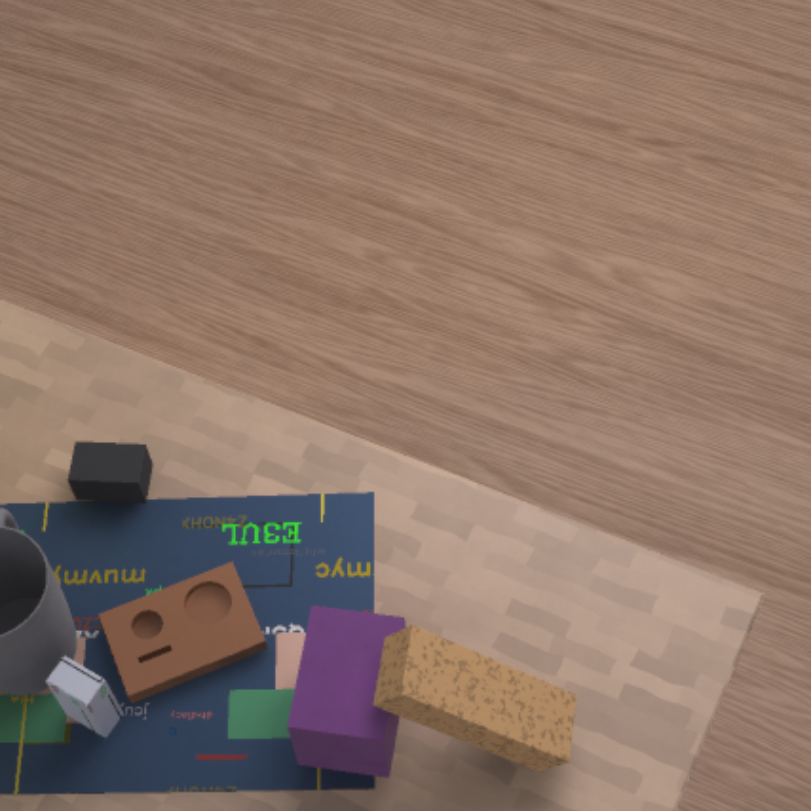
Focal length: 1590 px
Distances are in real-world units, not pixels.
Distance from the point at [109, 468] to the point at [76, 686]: 17.8 centimetres
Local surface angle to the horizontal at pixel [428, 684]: 37°
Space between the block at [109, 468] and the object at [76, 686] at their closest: 14.3 centimetres
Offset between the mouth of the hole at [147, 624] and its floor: 0.9 centimetres
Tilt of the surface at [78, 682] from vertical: 90°
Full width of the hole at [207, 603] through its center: 3.2 centimetres
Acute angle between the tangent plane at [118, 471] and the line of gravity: 88°
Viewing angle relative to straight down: 32°
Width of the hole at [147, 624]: 2.2 centimetres
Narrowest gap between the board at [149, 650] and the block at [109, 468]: 7.4 centimetres
